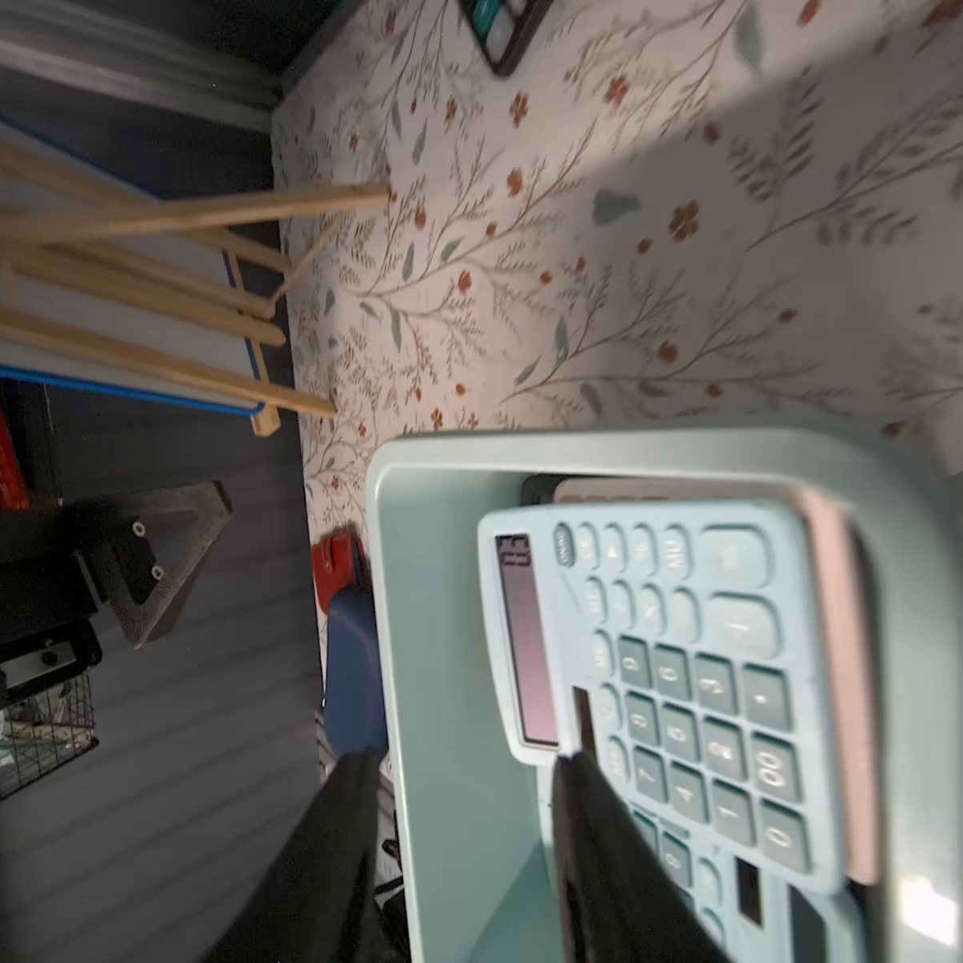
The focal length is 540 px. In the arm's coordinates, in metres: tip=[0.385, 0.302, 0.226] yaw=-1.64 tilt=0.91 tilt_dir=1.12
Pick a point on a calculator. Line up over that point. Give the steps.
Calculator: at (651, 607)
Going straight down, the gripper lands at: (769, 600)
Error right in the picture: about -0.043 m
Error up in the picture: about -0.017 m
Picture right, in the arm's axes = (cos(yaw), sin(yaw)) = (cos(-1.64), sin(-1.64)) = (-0.069, -0.998)
Picture up, in the arm's axes = (-sin(yaw), cos(yaw)) = (0.998, -0.069)
Move = error right * picture right + error up * picture up = -0.043 * (-0.069, -0.998) + (-0.017) * (0.998, -0.069) = (-0.014, 0.044) m
Target = tip + move = (0.385, 0.302) + (-0.014, 0.044) = (0.371, 0.346) m
Length of the move = sqrt((-0.014)^2 + 0.044^2) = 0.046 m
Lined up before moving (within 0.02 m)? 0.046 >= 0.02, so no
